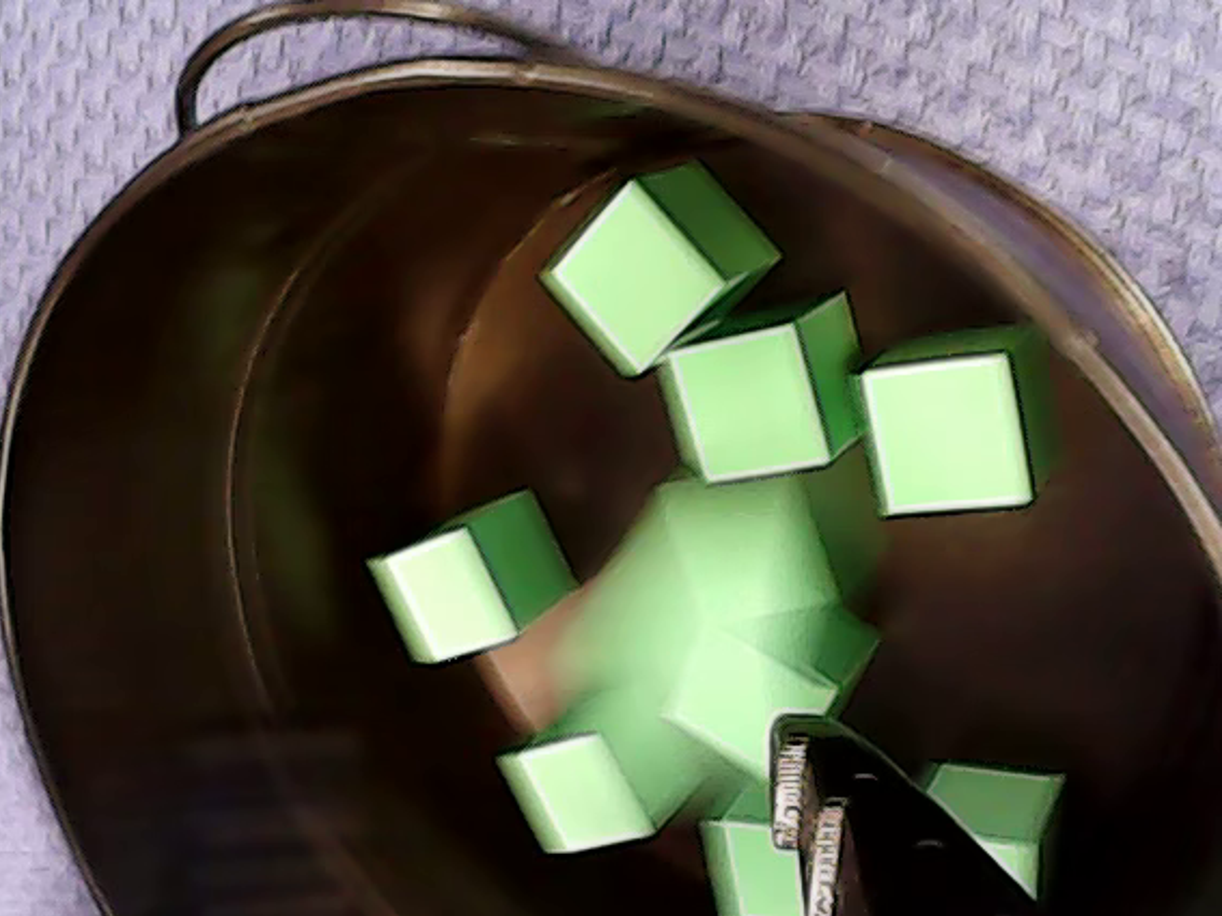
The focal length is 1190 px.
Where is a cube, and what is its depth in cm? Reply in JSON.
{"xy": [669, 253], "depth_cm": 17.3}
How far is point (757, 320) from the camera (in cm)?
18.4
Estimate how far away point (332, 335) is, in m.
0.21
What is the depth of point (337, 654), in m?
0.23
